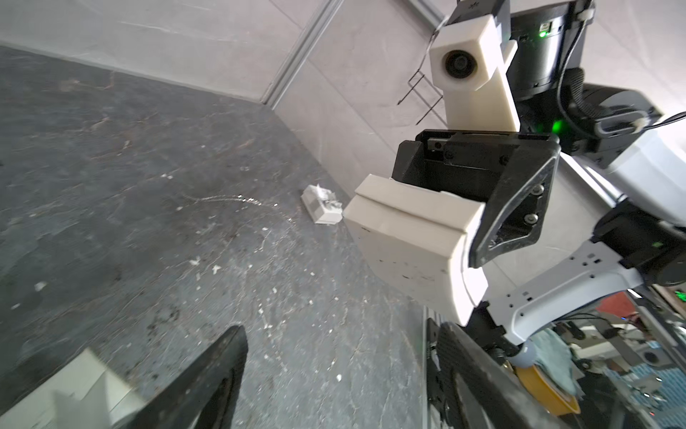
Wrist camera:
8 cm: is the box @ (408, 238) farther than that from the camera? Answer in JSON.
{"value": true}
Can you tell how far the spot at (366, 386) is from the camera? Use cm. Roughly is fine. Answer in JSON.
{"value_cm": 33}
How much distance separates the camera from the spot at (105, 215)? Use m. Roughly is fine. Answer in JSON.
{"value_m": 0.24}
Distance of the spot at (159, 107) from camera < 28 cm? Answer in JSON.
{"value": false}
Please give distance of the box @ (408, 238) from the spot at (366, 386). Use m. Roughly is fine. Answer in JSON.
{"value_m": 0.30}
